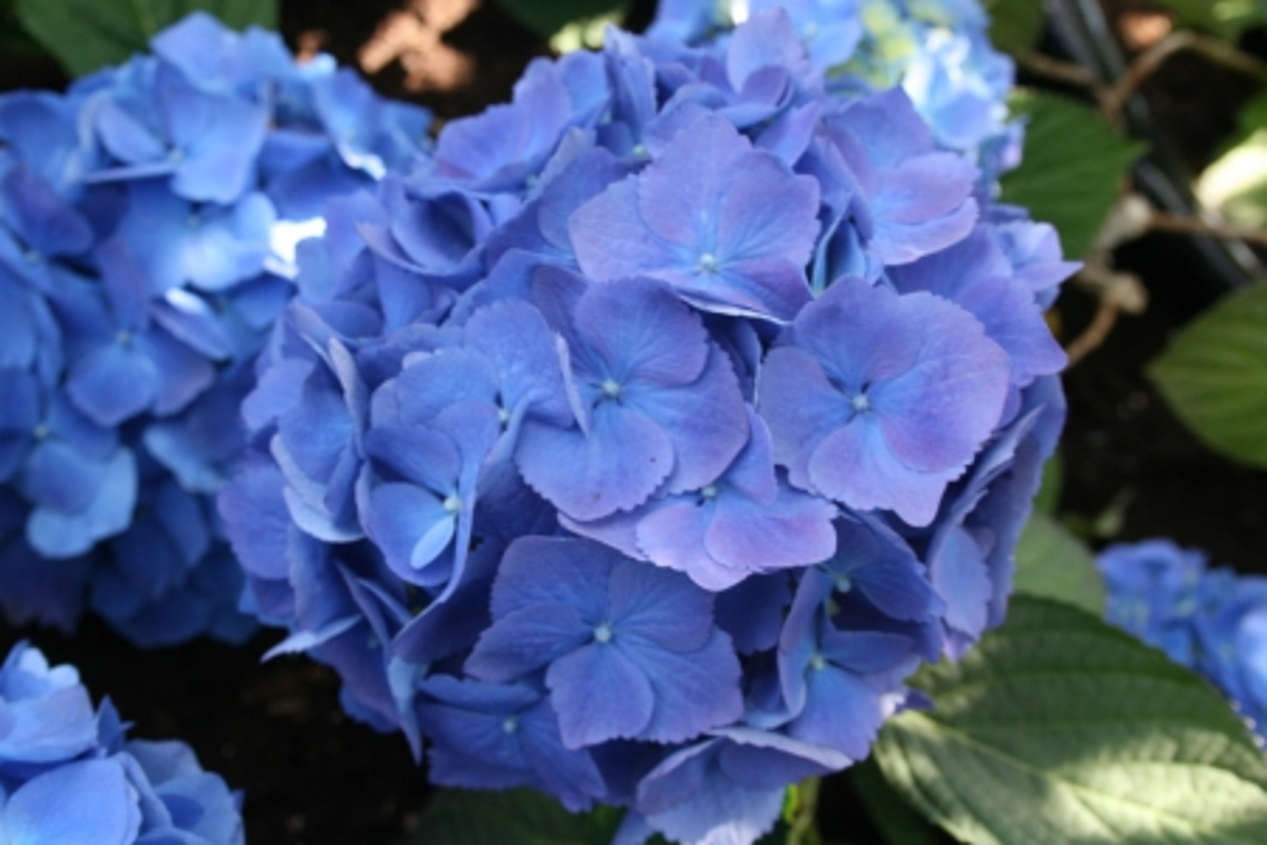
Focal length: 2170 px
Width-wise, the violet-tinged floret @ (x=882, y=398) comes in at 44 mm.
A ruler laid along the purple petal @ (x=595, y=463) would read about 26 mm.
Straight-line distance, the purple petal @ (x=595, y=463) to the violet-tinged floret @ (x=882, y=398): 54 mm.
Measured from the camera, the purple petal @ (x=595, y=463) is 375 mm away.
